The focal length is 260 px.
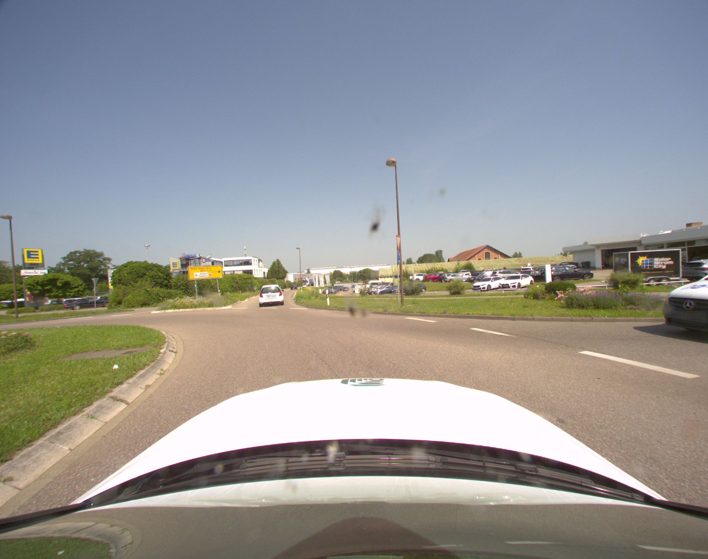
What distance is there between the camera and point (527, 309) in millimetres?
10382

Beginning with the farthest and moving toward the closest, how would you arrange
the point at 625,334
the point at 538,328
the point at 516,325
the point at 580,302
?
the point at 580,302 → the point at 516,325 → the point at 538,328 → the point at 625,334

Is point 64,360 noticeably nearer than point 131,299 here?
Yes

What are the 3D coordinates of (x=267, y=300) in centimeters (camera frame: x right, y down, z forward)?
(-646, 154, 1866)

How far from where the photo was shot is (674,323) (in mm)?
6023

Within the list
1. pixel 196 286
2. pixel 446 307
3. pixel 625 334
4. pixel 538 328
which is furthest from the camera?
pixel 196 286

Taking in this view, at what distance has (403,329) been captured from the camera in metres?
8.00

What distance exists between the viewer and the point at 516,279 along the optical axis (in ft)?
88.1

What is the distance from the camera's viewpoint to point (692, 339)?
18.0ft

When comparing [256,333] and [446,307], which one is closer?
[256,333]

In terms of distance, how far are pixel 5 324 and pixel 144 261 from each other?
49.6 ft

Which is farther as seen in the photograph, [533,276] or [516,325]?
[533,276]

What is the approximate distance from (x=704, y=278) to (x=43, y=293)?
59086mm

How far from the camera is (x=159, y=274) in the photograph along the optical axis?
33.2 m

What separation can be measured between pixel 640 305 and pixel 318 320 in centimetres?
1159

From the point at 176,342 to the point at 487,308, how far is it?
11.3 metres

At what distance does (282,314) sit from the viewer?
13517 millimetres

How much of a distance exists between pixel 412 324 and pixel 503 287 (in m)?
22.2

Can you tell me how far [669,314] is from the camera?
612cm

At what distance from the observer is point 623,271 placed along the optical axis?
16.8 metres

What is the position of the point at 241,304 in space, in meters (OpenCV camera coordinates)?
(-10.54, 2.37, 23.65)

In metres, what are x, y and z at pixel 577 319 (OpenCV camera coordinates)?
(6.76, 1.28, 8.20)

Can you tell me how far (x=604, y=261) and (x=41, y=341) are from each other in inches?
2527
